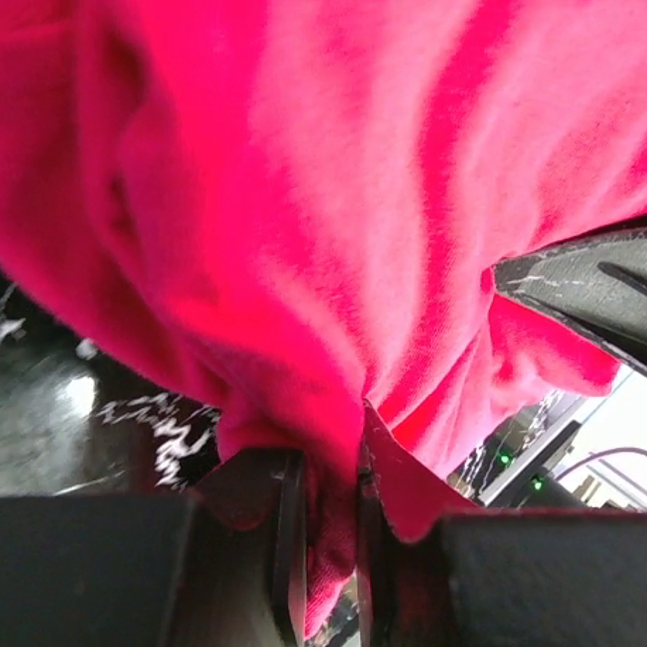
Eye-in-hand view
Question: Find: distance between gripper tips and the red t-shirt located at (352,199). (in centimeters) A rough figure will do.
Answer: 7

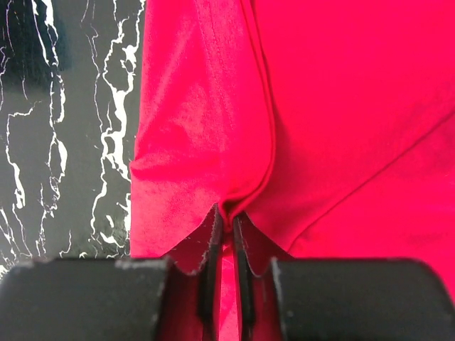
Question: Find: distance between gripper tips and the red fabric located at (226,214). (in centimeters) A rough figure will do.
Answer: 1

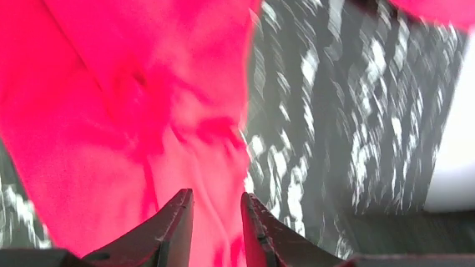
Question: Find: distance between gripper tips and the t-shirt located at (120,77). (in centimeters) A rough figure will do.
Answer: 13

